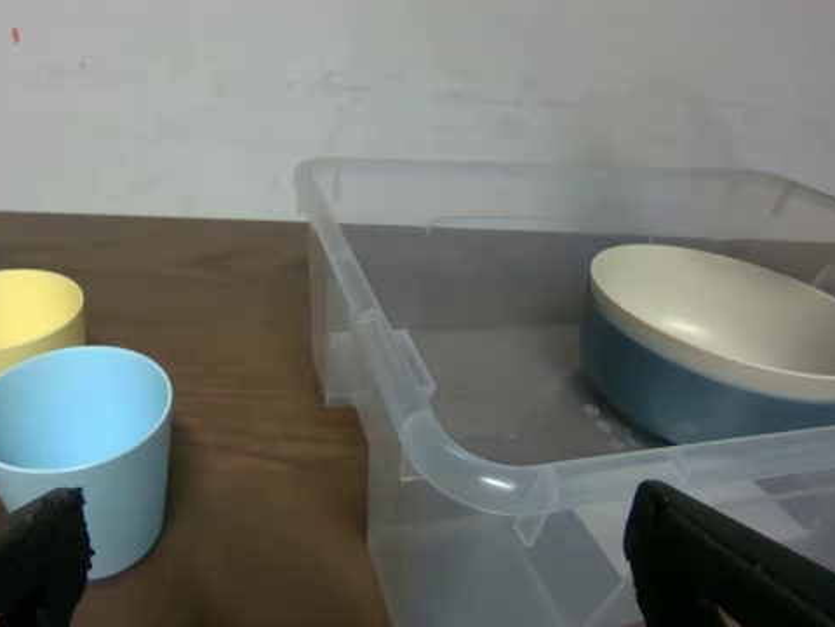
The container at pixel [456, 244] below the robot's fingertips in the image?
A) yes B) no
B) no

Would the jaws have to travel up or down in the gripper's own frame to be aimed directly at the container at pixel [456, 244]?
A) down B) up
A) down

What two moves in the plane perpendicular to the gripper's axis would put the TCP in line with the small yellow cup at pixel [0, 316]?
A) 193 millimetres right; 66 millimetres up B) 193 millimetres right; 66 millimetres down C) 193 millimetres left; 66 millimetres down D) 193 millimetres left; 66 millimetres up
C) 193 millimetres left; 66 millimetres down

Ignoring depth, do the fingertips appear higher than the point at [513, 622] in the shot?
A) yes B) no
A) yes

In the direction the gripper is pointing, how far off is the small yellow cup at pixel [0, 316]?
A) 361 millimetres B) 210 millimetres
B) 210 millimetres

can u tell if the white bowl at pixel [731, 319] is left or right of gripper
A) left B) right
B) right

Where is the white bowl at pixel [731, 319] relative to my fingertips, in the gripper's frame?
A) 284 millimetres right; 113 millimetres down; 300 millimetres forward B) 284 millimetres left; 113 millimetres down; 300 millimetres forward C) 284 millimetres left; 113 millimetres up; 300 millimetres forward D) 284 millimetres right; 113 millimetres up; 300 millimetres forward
A) 284 millimetres right; 113 millimetres down; 300 millimetres forward

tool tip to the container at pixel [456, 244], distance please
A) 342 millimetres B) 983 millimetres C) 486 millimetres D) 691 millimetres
A) 342 millimetres

